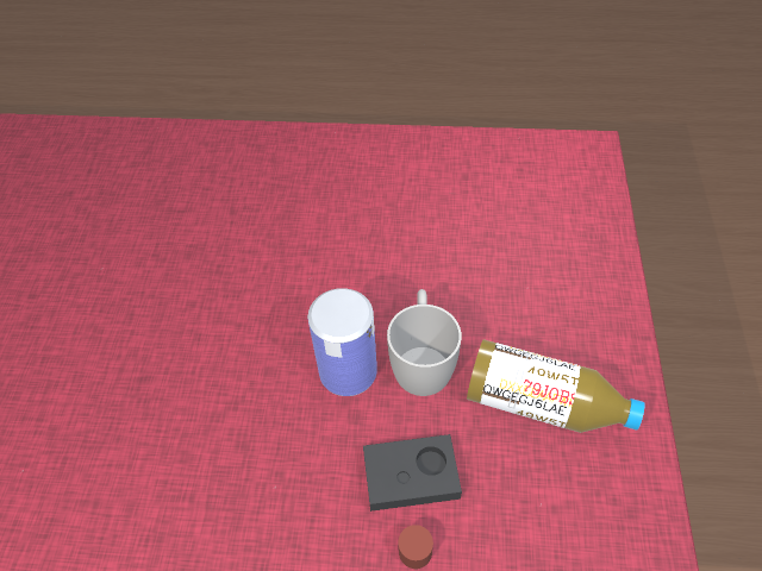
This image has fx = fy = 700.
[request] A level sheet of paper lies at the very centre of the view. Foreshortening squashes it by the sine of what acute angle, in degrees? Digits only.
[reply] 54
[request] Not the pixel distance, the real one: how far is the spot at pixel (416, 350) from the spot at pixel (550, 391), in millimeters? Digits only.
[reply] 170
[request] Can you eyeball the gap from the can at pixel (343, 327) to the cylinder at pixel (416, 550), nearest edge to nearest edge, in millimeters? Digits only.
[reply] 162
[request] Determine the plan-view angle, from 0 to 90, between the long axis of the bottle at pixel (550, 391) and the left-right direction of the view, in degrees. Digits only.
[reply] 19
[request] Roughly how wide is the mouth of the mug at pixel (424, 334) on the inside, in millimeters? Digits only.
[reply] 73
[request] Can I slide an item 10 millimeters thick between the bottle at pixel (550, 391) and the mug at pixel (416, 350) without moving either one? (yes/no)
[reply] Yes
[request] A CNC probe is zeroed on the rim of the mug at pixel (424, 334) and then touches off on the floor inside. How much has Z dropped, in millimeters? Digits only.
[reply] 75
